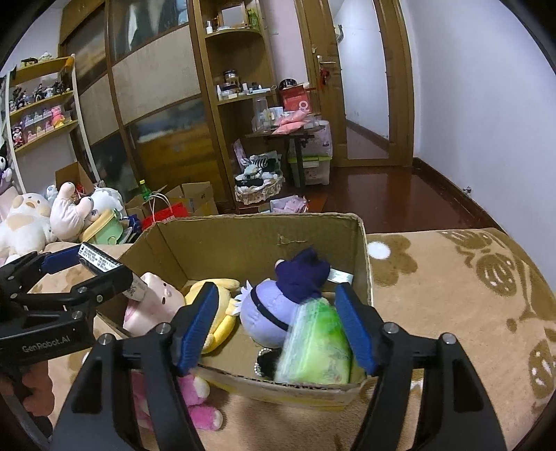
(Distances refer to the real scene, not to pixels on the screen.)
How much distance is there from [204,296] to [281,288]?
4.06 inches

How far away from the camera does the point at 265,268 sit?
9.53 inches

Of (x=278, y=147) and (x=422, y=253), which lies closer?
(x=422, y=253)

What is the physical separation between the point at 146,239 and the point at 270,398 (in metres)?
0.220

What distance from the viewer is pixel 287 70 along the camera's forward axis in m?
1.321

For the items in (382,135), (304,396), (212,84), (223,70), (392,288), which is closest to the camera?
(304,396)

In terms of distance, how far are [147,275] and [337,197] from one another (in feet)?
4.441

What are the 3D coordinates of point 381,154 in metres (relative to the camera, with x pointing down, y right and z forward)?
(-0.692, 0.952, 1.708)

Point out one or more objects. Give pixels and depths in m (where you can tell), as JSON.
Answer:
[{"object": "purple plush", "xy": [281, 305], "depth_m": 0.181}, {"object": "cardboard box", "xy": [257, 239], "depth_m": 0.222}, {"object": "pink plush", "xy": [195, 406], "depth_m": 0.129}, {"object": "yellow plush", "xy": [222, 312]}, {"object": "pink-and-white plush", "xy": [149, 305], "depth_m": 0.164}, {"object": "green tissue pack", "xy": [316, 343], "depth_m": 0.131}]

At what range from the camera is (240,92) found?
43.35 inches

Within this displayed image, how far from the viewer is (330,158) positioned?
1.368 metres

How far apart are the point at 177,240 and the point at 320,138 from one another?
1.246 metres

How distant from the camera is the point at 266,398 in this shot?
0.412ft

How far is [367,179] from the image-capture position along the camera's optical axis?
1.577 metres

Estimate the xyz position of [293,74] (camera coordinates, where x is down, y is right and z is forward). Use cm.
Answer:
(-121.3, 12.9, 133.4)

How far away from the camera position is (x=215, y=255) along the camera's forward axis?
0.252 m

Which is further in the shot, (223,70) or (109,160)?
(109,160)

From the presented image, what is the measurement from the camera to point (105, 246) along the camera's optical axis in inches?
17.21
